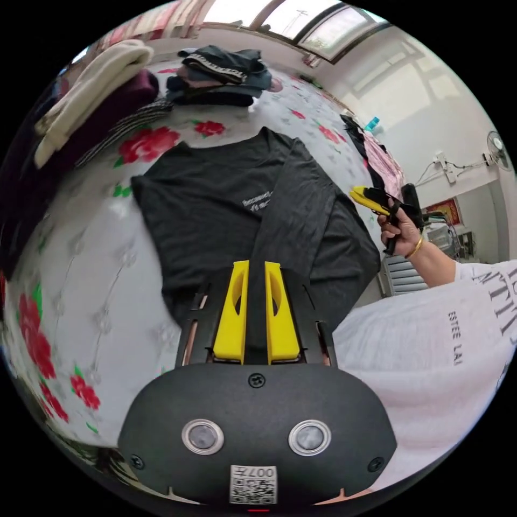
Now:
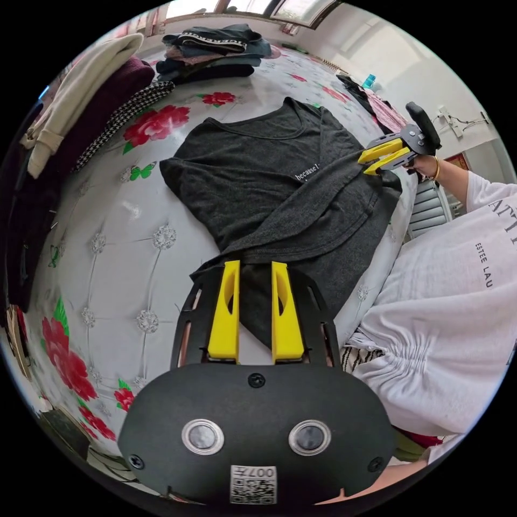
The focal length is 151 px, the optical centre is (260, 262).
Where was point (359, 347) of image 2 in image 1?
hidden
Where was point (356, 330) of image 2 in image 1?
hidden
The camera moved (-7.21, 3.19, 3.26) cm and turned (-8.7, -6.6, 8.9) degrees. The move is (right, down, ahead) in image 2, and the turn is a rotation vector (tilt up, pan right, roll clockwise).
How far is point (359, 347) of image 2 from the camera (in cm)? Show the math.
Match in image 1: hidden, so can't triangulate
Depth ≈ 27.6 cm
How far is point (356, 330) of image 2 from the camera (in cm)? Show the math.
Match in image 1: hidden, so can't triangulate
Depth ≈ 29.6 cm
